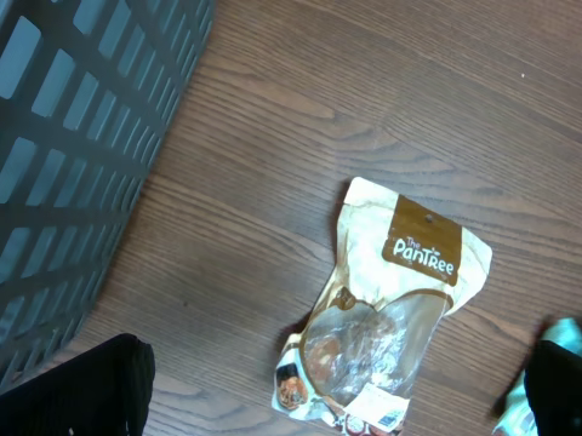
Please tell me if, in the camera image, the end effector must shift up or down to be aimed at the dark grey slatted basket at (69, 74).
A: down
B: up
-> B
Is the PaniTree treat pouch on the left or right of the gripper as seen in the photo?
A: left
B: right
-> B
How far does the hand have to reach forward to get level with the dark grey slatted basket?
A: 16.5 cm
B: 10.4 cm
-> B
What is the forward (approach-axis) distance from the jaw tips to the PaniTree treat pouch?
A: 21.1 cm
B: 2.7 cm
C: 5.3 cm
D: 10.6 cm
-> A
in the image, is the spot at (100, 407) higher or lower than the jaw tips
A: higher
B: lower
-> B
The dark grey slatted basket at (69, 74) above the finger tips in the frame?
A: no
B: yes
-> B
